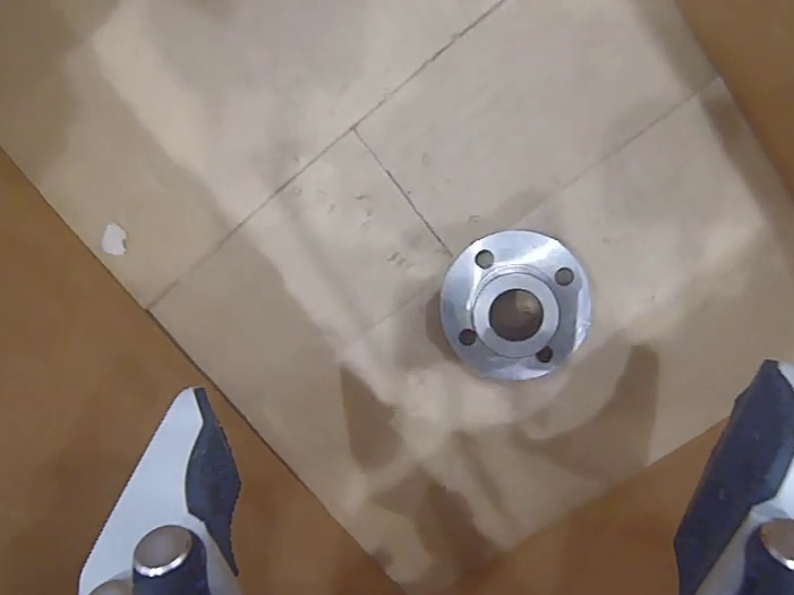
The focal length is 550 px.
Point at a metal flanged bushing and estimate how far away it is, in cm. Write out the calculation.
Position in the image: (515, 292)
Edges: (441, 304), (590, 304)
Apparent size = 590 - 441 = 149 px
Real size: about 5.5 cm
Depth = focal length * real size / apparent size = 550 * 5.5 / 149 = 20.3 cm
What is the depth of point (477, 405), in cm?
22.0
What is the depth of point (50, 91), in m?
0.19
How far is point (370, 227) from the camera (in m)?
0.20
